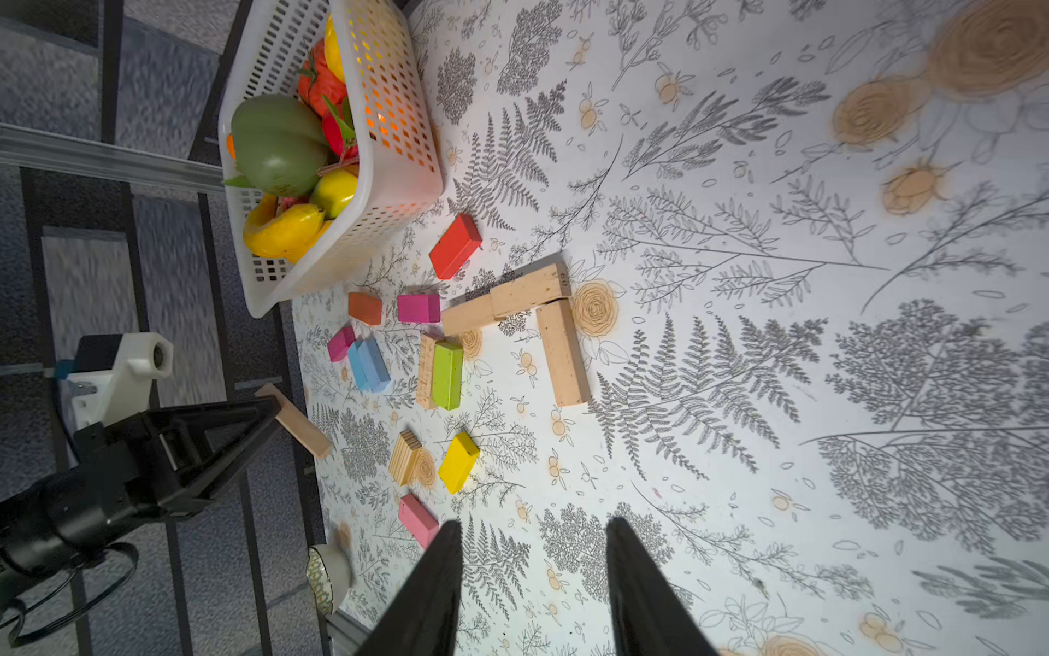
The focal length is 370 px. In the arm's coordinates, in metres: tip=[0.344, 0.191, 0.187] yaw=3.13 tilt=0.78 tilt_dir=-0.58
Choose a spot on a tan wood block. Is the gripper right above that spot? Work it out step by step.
Tan wood block: pixel (544, 285)
Where the gripper would land: (712, 400)
Gap right in the image ≈ -0.120 m
Gap up in the image ≈ 0.070 m
Image right, in the arm's axes = (cos(yaw), sin(yaw)) = (cos(3.13), sin(3.13)) = (-1.000, 0.012)
Image up, in the arm's axes = (-sin(yaw), cos(yaw)) = (-0.012, -1.000)
Move = gap right * image right + gap up * image up = -0.120 * (-1.000, 0.012) + 0.070 * (-0.012, -1.000) = (0.119, -0.071) m
Target = tip + move = (0.344, 0.191) + (0.119, -0.071) = (0.463, 0.120) m
Length of the move = sqrt(0.119^2 + (-0.071)^2) = 0.139 m
Lined up (within 0.02 m)? 0.139 >= 0.02, so no
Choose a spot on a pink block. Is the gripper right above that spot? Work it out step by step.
Pink block: pixel (413, 515)
Where the gripper would land: (712, 400)
Gap right in the image ≈ -0.318 m
Gap up in the image ≈ -0.180 m
Image right, in the arm's axes = (cos(yaw), sin(yaw)) = (cos(3.13), sin(3.13)) = (-1.000, 0.012)
Image up, in the arm's axes = (-sin(yaw), cos(yaw)) = (-0.012, -1.000)
Move = gap right * image right + gap up * image up = -0.318 * (-1.000, 0.012) + (-0.180) * (-0.012, -1.000) = (0.320, 0.176) m
Target = tip + move = (0.344, 0.191) + (0.320, 0.176) = (0.664, 0.367) m
Length of the move = sqrt(0.320^2 + 0.176^2) = 0.365 m
Lined up (within 0.02 m)? 0.365 >= 0.02, so no
